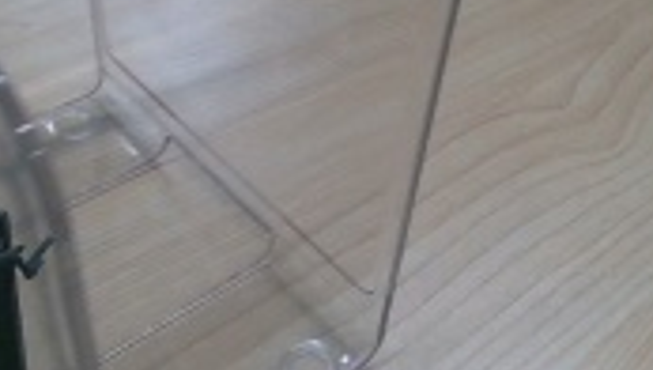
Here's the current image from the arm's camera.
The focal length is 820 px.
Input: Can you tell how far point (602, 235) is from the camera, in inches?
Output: about 10.5 in
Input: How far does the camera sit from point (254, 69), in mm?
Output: about 212 mm
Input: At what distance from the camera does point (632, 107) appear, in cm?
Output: about 31.8 cm
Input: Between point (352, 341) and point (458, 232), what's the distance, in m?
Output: about 0.058 m
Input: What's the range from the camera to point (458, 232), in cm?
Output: about 26.2 cm
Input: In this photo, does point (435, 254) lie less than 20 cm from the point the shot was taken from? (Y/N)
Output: N
